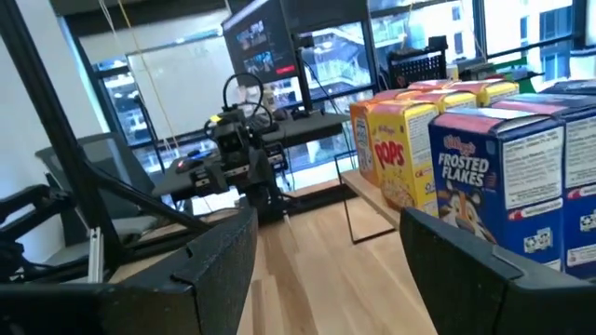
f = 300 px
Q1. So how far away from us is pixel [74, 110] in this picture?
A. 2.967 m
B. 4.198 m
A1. A

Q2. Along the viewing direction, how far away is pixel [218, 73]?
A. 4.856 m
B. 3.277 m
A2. B

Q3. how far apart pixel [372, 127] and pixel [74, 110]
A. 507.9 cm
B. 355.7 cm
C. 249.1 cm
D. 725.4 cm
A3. B

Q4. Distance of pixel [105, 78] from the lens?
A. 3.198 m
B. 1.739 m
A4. A

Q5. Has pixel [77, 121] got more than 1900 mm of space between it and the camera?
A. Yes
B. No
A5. A

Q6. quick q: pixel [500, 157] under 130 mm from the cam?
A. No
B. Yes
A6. A

